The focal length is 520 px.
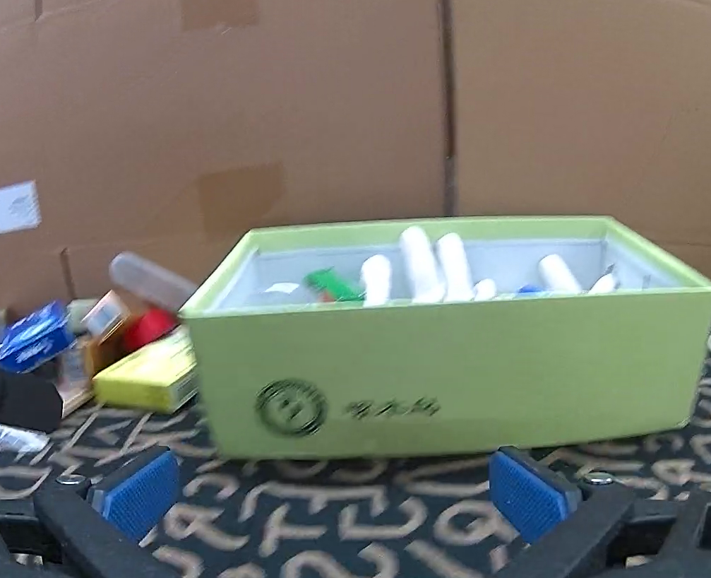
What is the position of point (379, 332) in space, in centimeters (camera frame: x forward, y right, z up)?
(24.1, 1.1, -2.0)

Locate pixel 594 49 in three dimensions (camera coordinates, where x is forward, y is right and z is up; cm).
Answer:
(35.5, 19.0, 19.1)

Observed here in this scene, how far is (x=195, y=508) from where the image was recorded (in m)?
0.229

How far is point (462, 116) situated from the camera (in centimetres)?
37.9

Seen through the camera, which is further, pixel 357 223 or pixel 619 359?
pixel 357 223

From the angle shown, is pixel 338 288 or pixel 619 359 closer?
pixel 619 359

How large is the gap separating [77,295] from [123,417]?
175mm

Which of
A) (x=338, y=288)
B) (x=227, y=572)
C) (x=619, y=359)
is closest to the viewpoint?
(x=227, y=572)

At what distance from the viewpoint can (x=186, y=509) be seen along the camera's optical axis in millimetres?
228

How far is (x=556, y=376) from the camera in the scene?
9.77 inches

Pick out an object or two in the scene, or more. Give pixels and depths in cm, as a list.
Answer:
- cardboard wall (268,93): 38.1 cm
- green box (452,375): 24.9 cm

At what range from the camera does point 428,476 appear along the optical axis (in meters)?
0.251

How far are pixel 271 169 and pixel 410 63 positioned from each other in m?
0.136

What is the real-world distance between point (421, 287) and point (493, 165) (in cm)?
11.8

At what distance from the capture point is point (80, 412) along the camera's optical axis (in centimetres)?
31.7

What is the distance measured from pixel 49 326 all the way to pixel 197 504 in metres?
0.175

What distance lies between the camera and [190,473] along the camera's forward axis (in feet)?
0.845

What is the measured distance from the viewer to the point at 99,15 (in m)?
0.355
